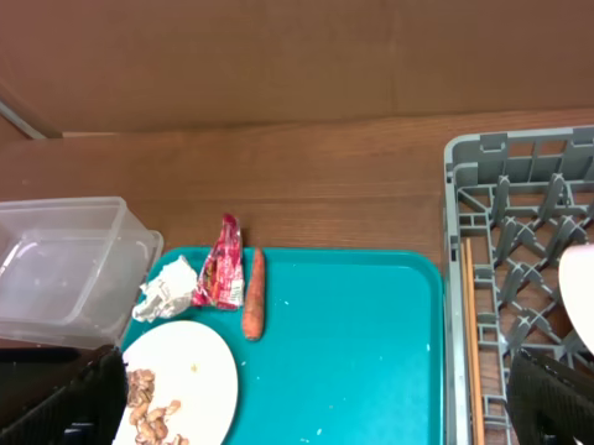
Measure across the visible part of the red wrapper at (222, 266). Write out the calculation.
Actual size ~ 12.5 cm
Edges: (216, 305), (230, 215)
Size in pixels = sqrt((230 - 216)**2 + (305 - 215)**2) = 91 px
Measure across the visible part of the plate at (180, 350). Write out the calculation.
Actual size ~ 11.4 cm
Edges: (151, 404), (234, 362)
Size in pixels = sqrt((234 - 151)**2 + (404 - 362)**2) = 93 px
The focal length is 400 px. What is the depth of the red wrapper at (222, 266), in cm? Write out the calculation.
Depth = focal length * actual size / size in pixels = 400 * 12.5 / 91 = 54.9 cm
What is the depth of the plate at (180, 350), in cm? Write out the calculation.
Depth = focal length * actual size / size in pixels = 400 * 11.4 / 93 = 49.0 cm
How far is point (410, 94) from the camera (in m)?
0.605
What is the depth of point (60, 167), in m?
0.826
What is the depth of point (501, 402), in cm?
39.0
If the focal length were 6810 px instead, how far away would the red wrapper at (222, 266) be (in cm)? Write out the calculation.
Depth = focal length * actual size / size in pixels = 6810 * 12.5 / 91 = 935.4 cm
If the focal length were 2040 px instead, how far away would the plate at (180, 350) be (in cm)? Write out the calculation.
Depth = focal length * actual size / size in pixels = 2040 * 11.4 / 93 = 250.1 cm
